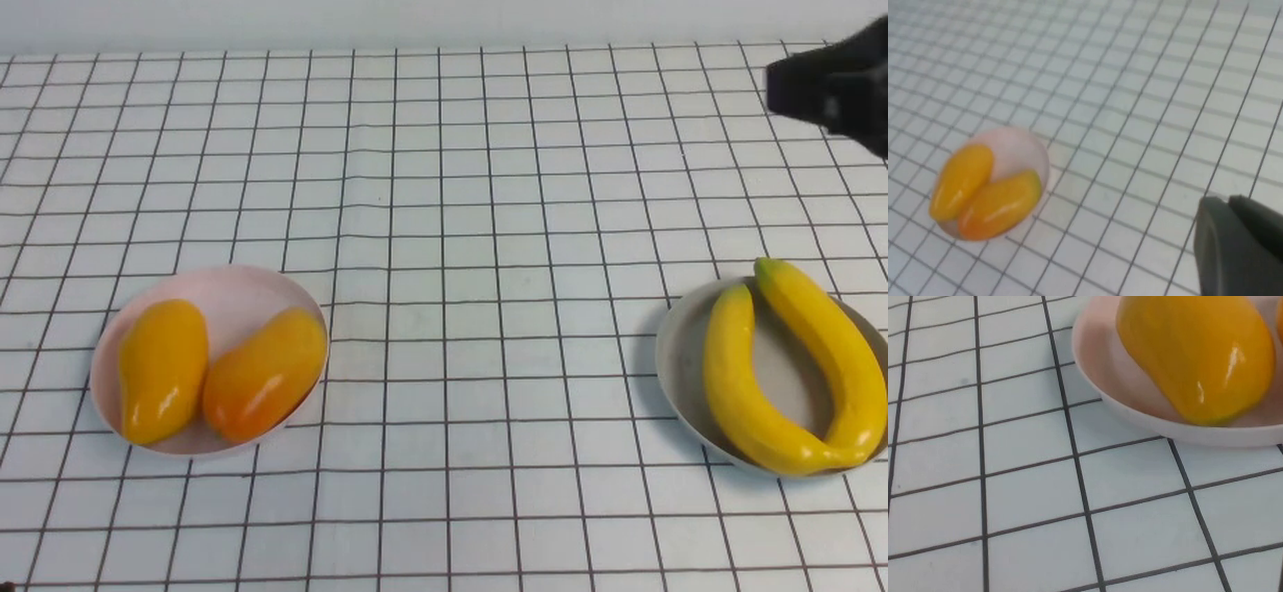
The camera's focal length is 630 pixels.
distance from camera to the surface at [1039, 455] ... 12.9 in
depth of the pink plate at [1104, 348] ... 14.6 in
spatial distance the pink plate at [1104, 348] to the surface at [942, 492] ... 5.0 in
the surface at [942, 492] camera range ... 12.6 in
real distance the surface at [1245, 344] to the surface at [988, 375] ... 6.6 in
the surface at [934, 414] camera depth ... 14.5 in
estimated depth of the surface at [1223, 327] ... 11.2 in
